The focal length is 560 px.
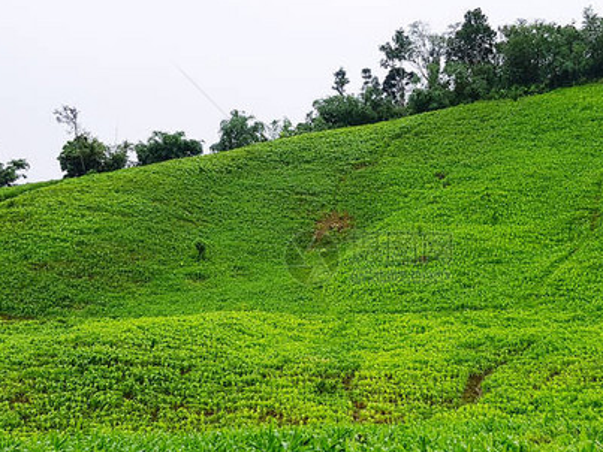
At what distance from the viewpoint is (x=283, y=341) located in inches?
962

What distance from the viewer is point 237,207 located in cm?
4856

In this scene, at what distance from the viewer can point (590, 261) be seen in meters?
29.7

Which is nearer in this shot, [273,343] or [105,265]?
[273,343]

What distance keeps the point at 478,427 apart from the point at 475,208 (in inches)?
1212

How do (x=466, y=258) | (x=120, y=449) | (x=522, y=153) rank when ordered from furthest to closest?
1. (x=522, y=153)
2. (x=466, y=258)
3. (x=120, y=449)

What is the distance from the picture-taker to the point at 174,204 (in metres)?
47.3

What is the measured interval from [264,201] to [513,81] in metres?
44.6

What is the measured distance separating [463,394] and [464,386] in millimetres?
466

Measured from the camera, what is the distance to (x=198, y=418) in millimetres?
17120

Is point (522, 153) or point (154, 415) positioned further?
point (522, 153)

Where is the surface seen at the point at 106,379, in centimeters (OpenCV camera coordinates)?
(-652, 526, 1961)

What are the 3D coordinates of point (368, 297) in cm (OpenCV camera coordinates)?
(383, 398, 3056)

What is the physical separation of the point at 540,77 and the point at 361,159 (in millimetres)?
33934

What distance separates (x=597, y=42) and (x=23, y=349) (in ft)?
252

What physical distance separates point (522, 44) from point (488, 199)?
137 ft

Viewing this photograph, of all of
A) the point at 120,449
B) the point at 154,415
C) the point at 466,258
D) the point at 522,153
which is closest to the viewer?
the point at 120,449

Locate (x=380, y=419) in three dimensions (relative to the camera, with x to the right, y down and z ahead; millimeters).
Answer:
(2429, 5883, 16361)

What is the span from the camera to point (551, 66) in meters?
72.8

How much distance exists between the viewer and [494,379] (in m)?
18.1

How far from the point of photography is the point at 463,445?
7.82 m

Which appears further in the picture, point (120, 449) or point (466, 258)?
point (466, 258)

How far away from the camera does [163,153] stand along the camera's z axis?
68582mm
